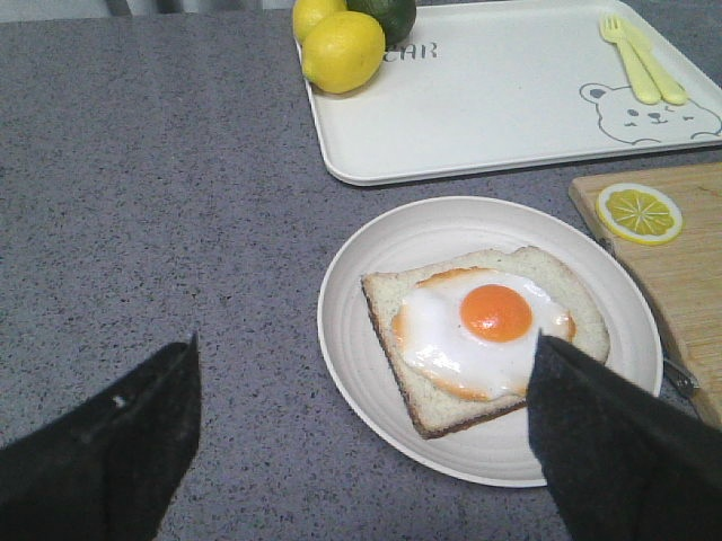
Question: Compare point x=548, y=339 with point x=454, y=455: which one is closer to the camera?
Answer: Point x=548, y=339.

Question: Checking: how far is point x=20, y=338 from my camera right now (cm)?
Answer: Approximately 33.9 centimeters.

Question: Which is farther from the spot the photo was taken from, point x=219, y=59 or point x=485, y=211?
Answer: Point x=219, y=59.

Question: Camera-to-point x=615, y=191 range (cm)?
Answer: Approximately 41.1 centimeters.

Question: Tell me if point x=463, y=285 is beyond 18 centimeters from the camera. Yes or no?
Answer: Yes.

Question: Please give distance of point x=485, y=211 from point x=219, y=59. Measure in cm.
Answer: Approximately 32.6 centimeters.

